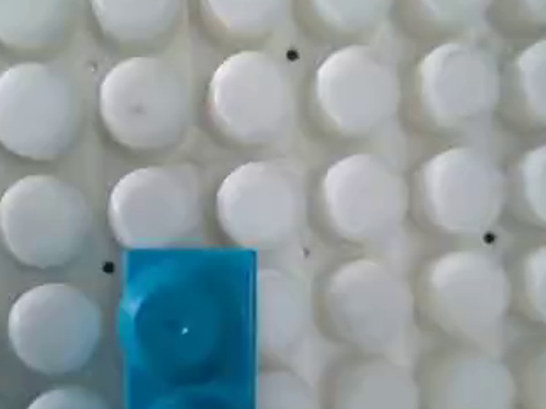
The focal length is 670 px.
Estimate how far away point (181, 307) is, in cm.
13.1
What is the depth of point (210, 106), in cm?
19.9
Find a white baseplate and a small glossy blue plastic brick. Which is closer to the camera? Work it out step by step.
White baseplate: pixel (47, 58), depth ≈ 19.3 cm
Small glossy blue plastic brick: pixel (186, 307), depth ≈ 13.1 cm
Depths: 13.1 < 19.3
Closer: small glossy blue plastic brick
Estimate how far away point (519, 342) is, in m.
0.214
